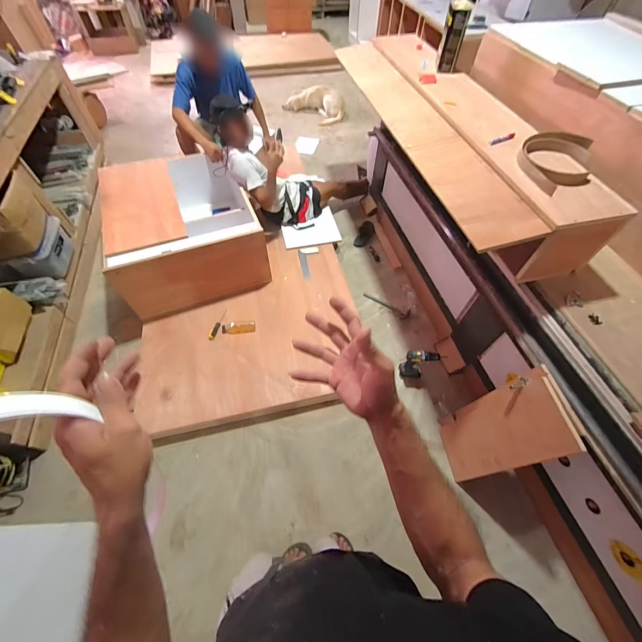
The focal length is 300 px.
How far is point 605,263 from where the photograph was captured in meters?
1.19

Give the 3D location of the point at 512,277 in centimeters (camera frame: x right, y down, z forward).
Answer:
(74.5, -17.1, 118.5)

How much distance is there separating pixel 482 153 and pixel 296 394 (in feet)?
4.33

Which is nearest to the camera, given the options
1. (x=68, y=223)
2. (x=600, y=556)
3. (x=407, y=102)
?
(x=600, y=556)

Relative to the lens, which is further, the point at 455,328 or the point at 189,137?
the point at 189,137

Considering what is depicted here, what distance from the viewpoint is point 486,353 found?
1430 millimetres

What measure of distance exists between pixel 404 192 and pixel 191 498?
6.867ft

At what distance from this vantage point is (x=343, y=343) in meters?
0.46

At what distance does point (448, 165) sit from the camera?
1197mm

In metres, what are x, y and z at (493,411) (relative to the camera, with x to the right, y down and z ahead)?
(0.691, 0.361, 1.217)

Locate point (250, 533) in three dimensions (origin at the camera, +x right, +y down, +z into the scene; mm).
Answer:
(-298, 898, 1281)

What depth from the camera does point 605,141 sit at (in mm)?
1236

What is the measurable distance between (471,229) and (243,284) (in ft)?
4.21

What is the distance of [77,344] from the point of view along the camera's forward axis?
1.78 meters

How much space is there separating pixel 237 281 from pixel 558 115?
179.0cm

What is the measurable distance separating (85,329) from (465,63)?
2.89 meters

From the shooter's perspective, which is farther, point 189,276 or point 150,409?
point 189,276

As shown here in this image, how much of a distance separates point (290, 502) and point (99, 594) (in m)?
1.21

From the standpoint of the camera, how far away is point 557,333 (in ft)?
3.53

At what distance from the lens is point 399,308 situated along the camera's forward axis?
195.8 cm

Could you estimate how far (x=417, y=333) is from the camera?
186.2cm

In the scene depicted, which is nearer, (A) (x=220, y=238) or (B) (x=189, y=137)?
(A) (x=220, y=238)

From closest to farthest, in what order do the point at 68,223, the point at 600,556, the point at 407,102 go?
the point at 600,556, the point at 407,102, the point at 68,223
